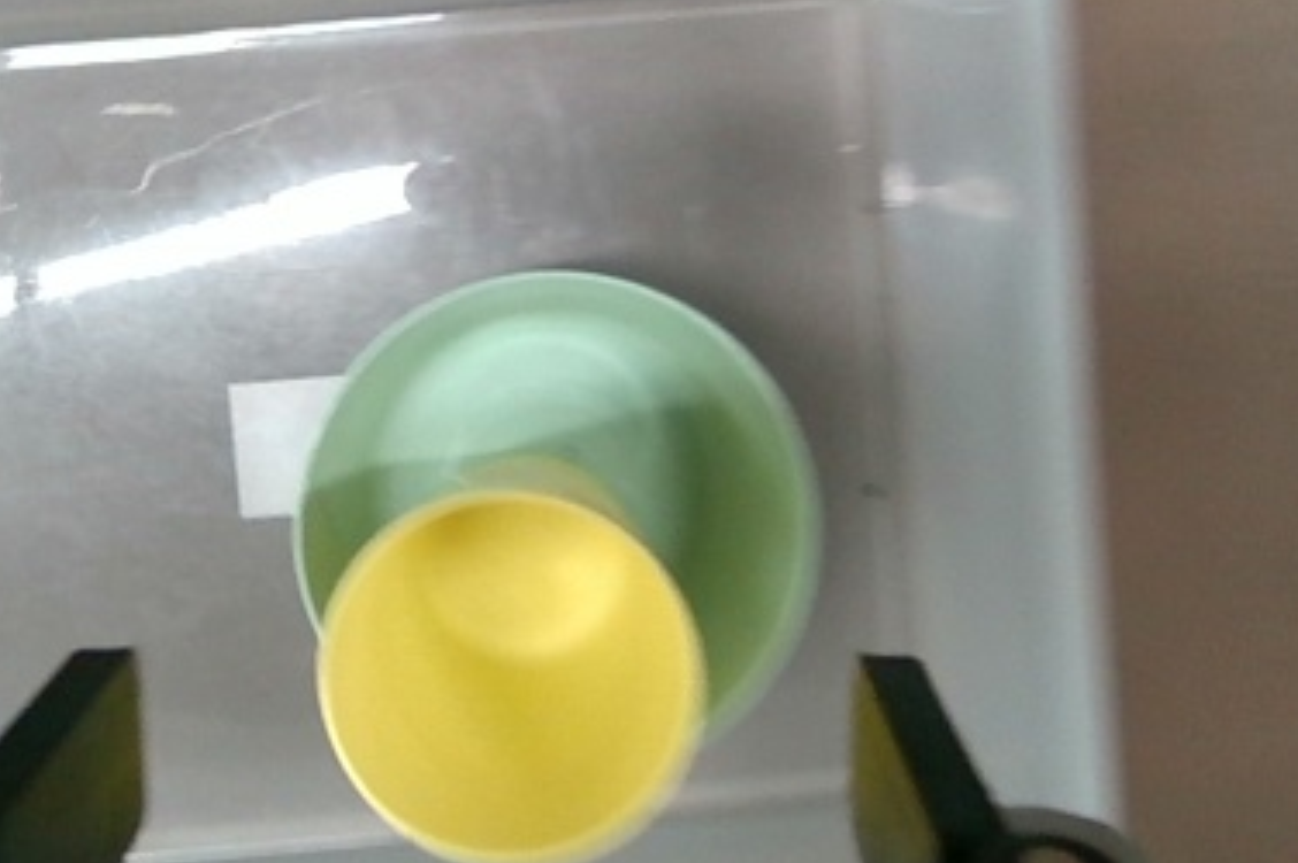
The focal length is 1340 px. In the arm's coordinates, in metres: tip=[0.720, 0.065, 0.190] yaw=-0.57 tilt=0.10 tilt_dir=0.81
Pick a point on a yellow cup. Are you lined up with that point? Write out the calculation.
Yellow cup: at (512, 678)
Spot straight below the gripper: (529, 494)
Error right in the picture ≈ -0.006 m
Error up in the picture ≈ -0.045 m
Picture right, in the arm's axes = (cos(yaw), sin(yaw)) = (cos(-0.57), sin(-0.57)) = (0.842, -0.540)
Picture up, in the arm's axes = (-sin(yaw), cos(yaw)) = (0.540, 0.842)
Move = error right · picture right + error up · picture up = -0.006 · (0.842, -0.540) + (-0.045) · (0.540, 0.842) = (-0.029, -0.035) m
New position = tip + move = (0.720, 0.065) + (-0.029, -0.035) = (0.691, 0.030) m
Distance to move = √((-0.029)² + (-0.035)²) = 0.045 m
Lined up (within 0.02 m)? 0.045 ≥ 0.02, so no
